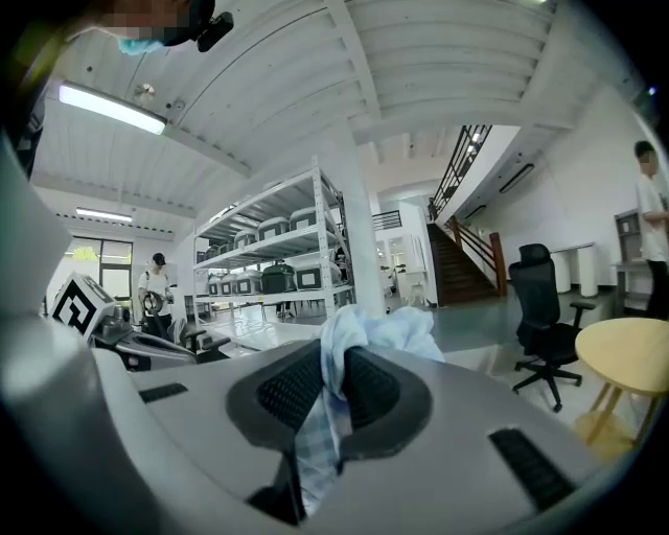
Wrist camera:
the point at 446,307 depth from viewpoint = 257 centimetres
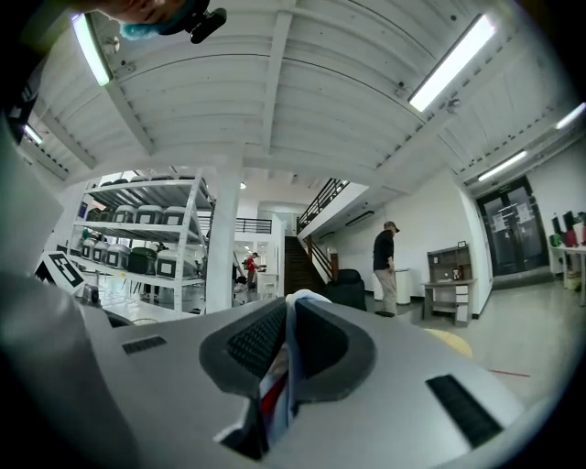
the standing person near 385,268 depth from viewpoint = 173 centimetres
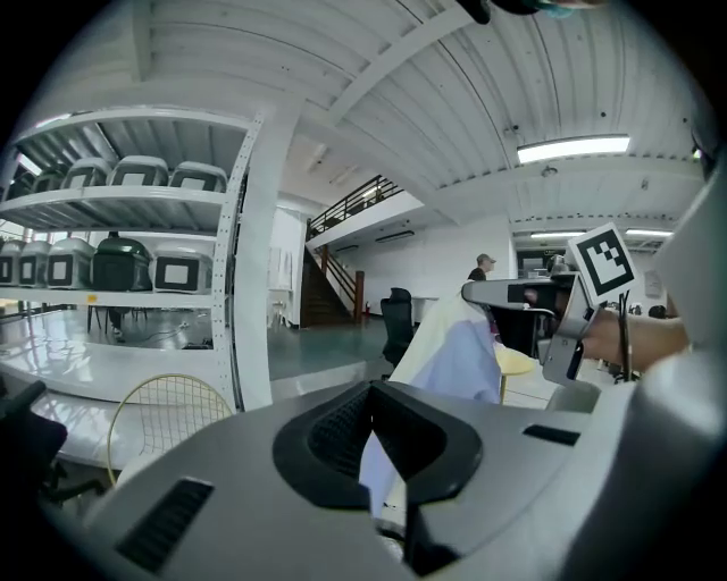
the point at 347,356 depth from viewpoint = 201 centimetres
